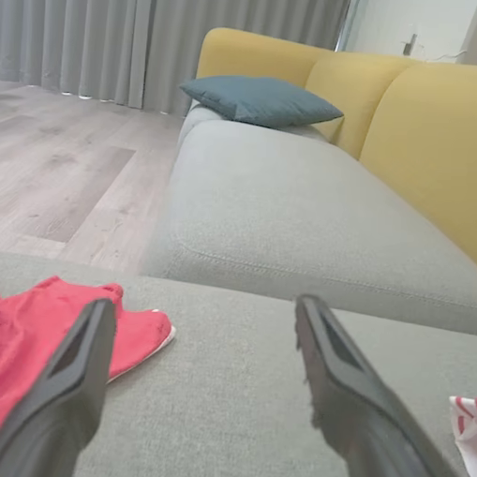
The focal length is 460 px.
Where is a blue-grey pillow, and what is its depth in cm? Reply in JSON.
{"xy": [266, 102], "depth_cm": 163.6}
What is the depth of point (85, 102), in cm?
339.4
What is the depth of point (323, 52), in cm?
264.5
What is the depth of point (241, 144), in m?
1.18
